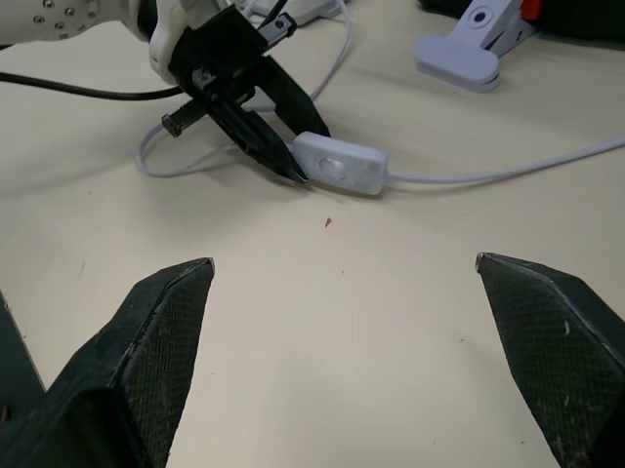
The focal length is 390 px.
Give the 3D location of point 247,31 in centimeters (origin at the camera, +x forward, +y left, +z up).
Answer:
(23.3, 3.6, 12.3)

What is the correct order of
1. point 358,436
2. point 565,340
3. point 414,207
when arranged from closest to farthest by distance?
point 565,340, point 358,436, point 414,207

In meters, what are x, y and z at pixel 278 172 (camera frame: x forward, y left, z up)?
(0.249, 0.018, 0.040)

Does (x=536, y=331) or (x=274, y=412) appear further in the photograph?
(x=274, y=412)

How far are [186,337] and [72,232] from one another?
0.750 feet

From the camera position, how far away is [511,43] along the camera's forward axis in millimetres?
309

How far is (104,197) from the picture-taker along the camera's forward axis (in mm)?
281

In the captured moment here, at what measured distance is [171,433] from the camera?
0.238 ft

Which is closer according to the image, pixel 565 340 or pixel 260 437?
pixel 565 340

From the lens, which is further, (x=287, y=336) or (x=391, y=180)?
(x=391, y=180)

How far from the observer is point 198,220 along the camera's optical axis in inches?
9.85

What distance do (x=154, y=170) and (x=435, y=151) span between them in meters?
0.202

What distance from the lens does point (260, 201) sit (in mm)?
251

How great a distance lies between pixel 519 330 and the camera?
0.271ft

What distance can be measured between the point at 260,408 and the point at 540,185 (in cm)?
19.2

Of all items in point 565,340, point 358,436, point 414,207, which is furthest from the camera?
point 414,207

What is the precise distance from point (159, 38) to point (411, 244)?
18.4 cm

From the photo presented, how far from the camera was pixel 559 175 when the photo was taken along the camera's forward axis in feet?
0.724

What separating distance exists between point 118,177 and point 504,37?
1.049ft

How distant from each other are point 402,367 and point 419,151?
14.4cm

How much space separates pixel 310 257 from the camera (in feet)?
0.702

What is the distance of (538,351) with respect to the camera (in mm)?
75

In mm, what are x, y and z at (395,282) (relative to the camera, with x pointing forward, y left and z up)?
(194, -44, -24)
